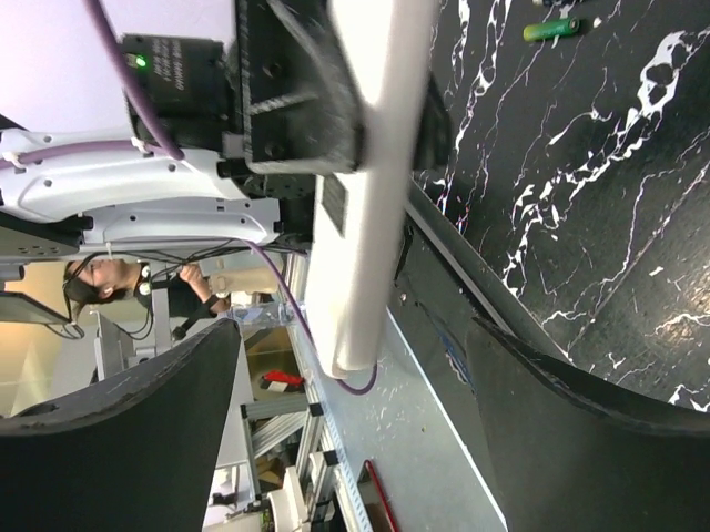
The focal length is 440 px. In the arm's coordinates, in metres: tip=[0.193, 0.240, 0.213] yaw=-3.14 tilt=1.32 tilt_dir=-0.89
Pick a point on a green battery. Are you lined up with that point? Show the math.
Green battery: at (566, 27)
Going straight down, the gripper lands at: (354, 327)
Gap right in the image ≈ -0.078 m (measured parallel to the ground, though from here the point appears right of the landing spot)
Gap up in the image ≈ 0.180 m
Image right, in the arm's axes = (cos(yaw), sin(yaw)) = (cos(-3.14), sin(-3.14)) = (-1.000, -0.002)
Image up, in the arm's axes = (-sin(yaw), cos(yaw)) = (0.002, -1.000)
Move = gap right × image right + gap up × image up = -0.078 × (-1.000, -0.002) + 0.180 × (0.002, -1.000) = (0.078, -0.180) m
Goal = tip + move = (0.193, 0.240) + (0.078, -0.180) = (0.271, 0.060) m
Distance to move = √(0.078² + (-0.180)²) = 0.196 m
Lined up (within 0.02 m)? 0.196 ≥ 0.02, so no
